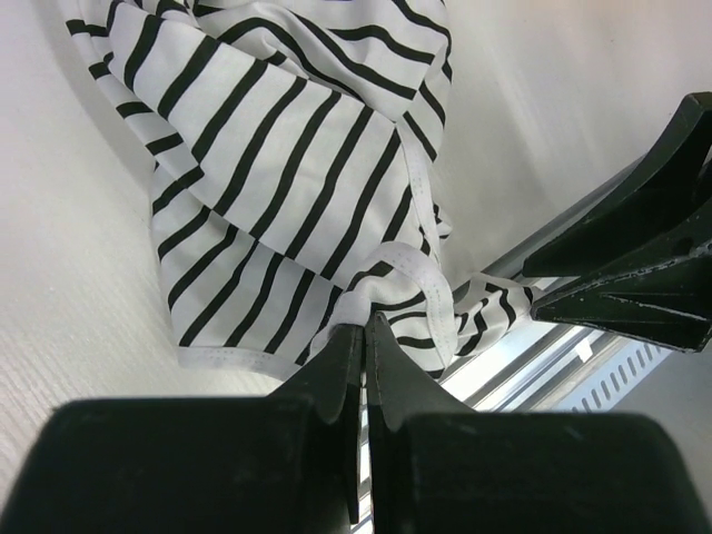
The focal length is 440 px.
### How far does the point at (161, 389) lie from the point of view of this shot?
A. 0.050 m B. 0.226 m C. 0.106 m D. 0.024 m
B. 0.226 m

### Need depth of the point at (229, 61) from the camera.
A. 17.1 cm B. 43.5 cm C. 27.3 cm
A. 17.1 cm

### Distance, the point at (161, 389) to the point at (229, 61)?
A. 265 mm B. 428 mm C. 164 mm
C. 164 mm

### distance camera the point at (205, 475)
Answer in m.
0.031 m.

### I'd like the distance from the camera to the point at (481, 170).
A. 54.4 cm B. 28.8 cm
B. 28.8 cm

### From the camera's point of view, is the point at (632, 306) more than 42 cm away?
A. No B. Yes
A. No

